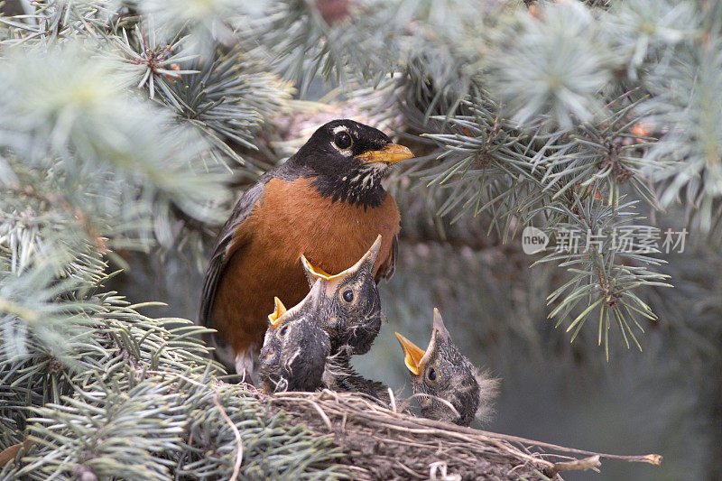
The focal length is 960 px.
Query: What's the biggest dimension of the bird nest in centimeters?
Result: 14.2 cm
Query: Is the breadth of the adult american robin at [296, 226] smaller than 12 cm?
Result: Yes
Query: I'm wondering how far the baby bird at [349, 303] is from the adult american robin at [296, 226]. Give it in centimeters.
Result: 4.5 cm
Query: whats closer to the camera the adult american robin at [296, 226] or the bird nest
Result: The bird nest
